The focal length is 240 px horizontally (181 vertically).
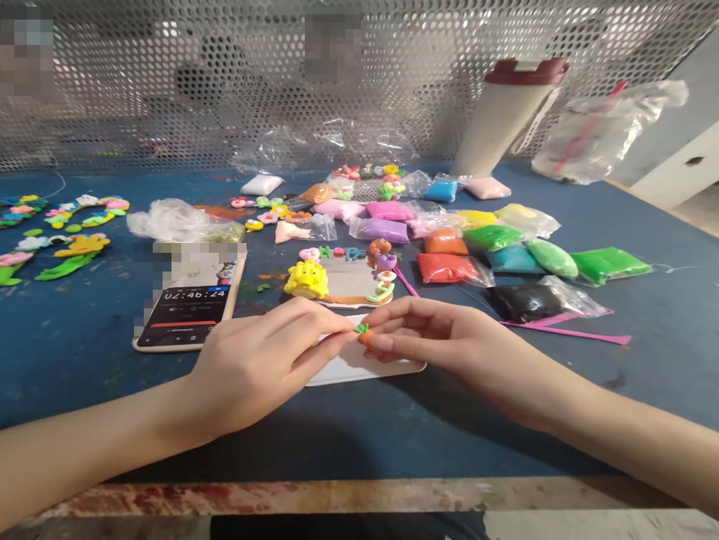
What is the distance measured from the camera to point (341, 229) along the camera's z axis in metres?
0.33

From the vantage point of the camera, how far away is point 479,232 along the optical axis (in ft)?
0.96

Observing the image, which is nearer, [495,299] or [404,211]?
[495,299]

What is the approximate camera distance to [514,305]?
24.2 centimetres

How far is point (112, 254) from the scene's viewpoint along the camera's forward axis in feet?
0.89

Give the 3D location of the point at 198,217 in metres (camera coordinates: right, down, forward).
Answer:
(-0.215, -0.093, 0.292)

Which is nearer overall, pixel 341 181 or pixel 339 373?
pixel 339 373

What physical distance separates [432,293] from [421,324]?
0.09m

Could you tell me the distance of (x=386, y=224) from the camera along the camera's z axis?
0.31 m

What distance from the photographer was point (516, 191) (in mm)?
457

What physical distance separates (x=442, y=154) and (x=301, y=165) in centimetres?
30.0

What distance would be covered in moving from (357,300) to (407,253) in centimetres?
11.5

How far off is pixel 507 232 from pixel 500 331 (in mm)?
172

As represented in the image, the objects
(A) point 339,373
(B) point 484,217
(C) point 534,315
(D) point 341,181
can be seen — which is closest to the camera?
(A) point 339,373

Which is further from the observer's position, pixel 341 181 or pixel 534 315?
pixel 341 181

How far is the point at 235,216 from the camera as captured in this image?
0.35m

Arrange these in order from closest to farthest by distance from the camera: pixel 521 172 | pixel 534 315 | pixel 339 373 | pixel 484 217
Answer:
pixel 339 373 < pixel 534 315 < pixel 484 217 < pixel 521 172

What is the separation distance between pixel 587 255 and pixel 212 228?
17.33 inches

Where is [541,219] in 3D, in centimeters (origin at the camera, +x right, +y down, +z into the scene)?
(24.0, -9.0, 35.1)

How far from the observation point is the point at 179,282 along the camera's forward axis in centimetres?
23.2

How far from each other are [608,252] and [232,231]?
0.44 metres

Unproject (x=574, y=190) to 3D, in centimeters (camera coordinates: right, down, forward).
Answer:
(37.3, -18.5, 46.7)

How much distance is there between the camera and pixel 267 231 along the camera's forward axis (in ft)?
1.05
